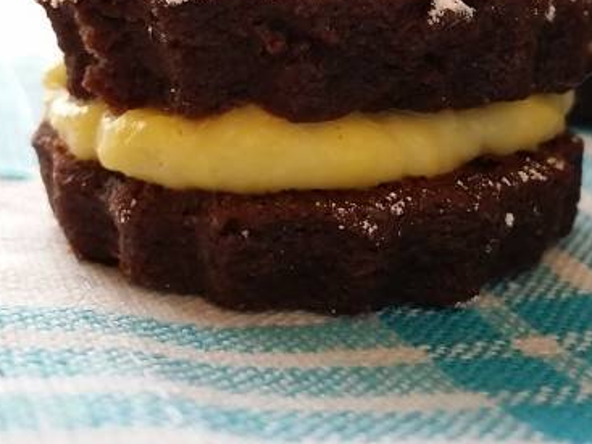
The bottom chocolate cookie at [320, 231], length end to end? (in cm) No need to be exact.
5 centimeters
